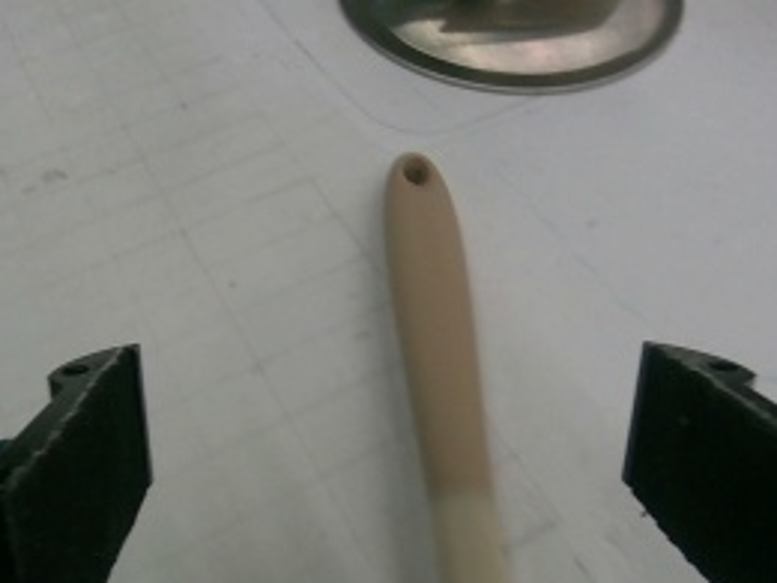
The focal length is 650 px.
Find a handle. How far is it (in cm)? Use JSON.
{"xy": [443, 390], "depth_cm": 17.7}
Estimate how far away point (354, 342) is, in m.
0.190
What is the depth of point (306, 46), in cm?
26.4
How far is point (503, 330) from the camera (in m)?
0.191
